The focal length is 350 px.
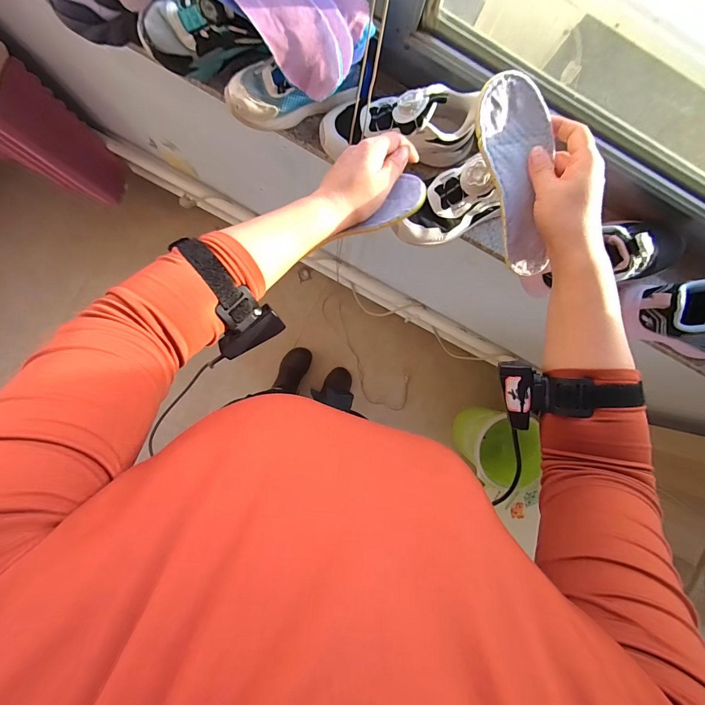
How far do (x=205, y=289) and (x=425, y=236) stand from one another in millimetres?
298

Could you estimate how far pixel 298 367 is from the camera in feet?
4.259

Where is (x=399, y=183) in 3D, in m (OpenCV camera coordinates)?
(0.050, -0.180, 0.372)

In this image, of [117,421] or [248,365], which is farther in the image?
[248,365]

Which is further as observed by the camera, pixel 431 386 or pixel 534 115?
pixel 431 386

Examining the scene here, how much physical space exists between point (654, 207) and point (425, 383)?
0.939 metres

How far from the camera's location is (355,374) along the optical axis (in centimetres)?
135.2

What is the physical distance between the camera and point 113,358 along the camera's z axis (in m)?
0.227

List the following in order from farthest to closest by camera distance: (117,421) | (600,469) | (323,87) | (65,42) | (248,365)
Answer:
(248,365) > (65,42) > (323,87) > (600,469) > (117,421)

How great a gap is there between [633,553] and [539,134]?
376mm

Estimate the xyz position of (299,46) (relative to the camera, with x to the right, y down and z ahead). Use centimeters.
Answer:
(-5.7, -32.7, 37.2)

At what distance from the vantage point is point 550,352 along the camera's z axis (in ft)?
1.152

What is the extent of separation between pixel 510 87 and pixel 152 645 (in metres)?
0.474

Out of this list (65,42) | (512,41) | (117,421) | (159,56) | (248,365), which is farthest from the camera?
(248,365)

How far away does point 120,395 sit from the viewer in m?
0.217

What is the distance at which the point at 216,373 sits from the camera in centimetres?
125.0

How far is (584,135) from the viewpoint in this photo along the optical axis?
32.5 centimetres

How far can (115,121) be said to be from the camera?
90.5 cm

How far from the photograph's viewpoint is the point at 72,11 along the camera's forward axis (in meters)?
0.427

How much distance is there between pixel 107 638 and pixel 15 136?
1144 millimetres

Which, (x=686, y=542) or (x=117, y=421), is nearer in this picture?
(x=117, y=421)

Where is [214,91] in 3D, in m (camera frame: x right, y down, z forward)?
(-0.191, -0.361, 0.482)

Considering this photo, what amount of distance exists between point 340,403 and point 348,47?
424 mm
